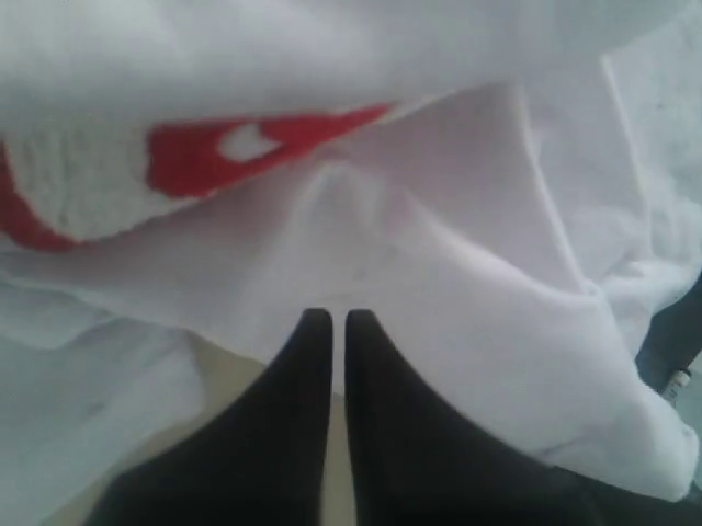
Q1. What is the distance between the camera and the surface at 683,329, in centimeters? Tell me briefly.
A1. Approximately 46.3 centimeters.

Q2. Does the surface at 509,453 lie farther from the camera than the surface at 626,238?
A2. Nope

Q3. From the camera's point of view, is the surface at 284,436 or the surface at 374,286 farther away? Tell me briefly.
A3. The surface at 374,286 is farther.

Q4. Can you tell how far the surface at 645,229 is from the camera, in centimeters? Tell me briefly.
A4. The camera is 25.5 centimeters from the surface at 645,229.

Q5. From this vantage point, how far off is the surface at 274,298, in centimeters? Tell me briefly.
A5. 15.3 centimeters from the camera.

